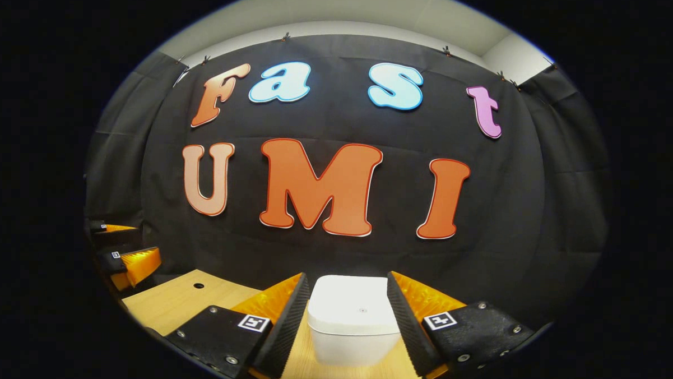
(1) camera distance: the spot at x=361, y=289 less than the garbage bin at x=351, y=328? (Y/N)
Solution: N
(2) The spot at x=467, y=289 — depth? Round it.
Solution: That's 46 centimetres.
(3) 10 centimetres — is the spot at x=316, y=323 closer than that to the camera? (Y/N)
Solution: N
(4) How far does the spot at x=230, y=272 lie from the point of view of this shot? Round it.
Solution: I'd say 59 centimetres.
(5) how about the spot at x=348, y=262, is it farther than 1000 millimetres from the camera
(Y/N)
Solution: N
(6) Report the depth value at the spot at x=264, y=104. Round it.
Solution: It's about 49 centimetres away.
